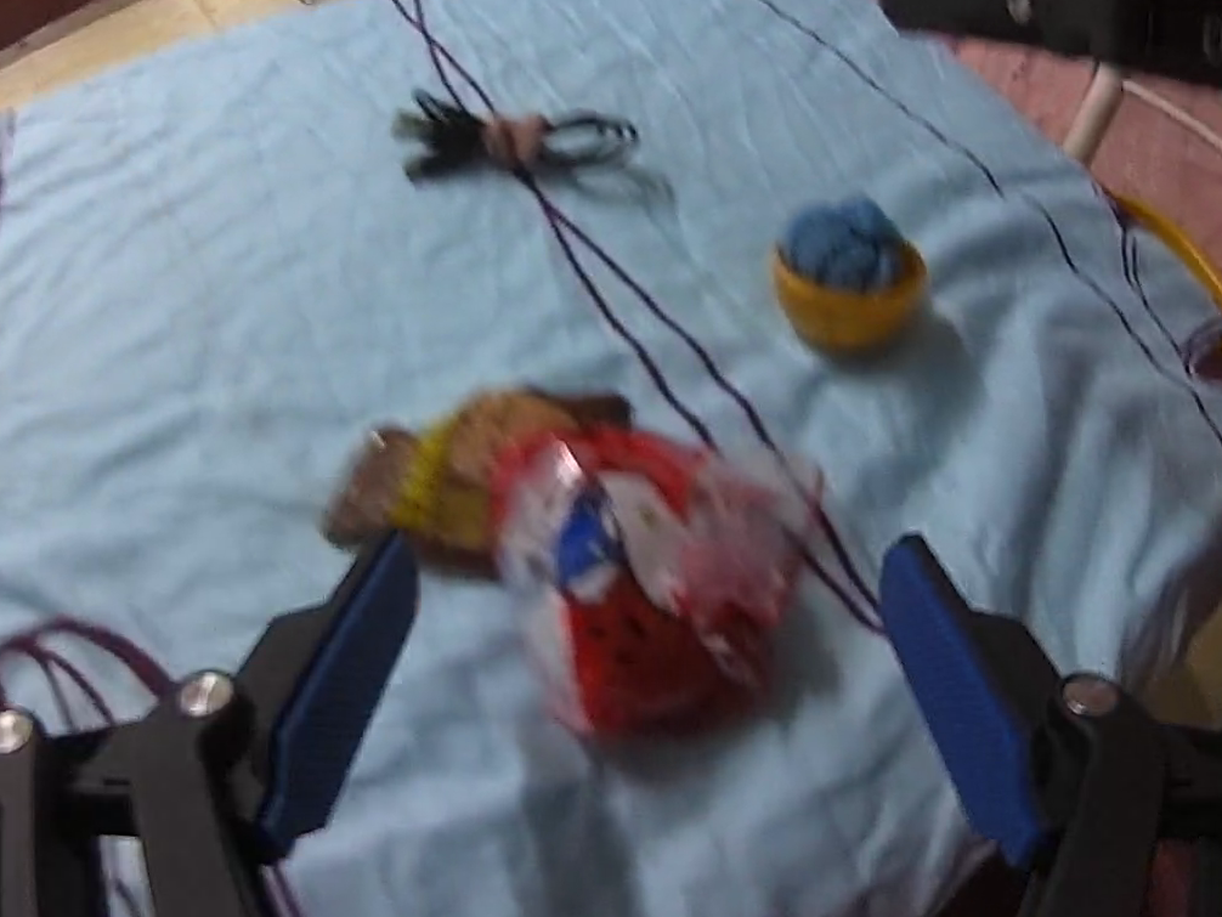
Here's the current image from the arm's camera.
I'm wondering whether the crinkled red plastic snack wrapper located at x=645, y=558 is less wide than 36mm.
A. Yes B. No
B
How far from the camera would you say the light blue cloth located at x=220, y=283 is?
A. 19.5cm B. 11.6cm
A
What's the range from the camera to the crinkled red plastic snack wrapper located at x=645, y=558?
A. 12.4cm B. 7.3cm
A
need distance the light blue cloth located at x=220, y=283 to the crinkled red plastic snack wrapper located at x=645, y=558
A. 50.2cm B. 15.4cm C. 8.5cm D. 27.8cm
B
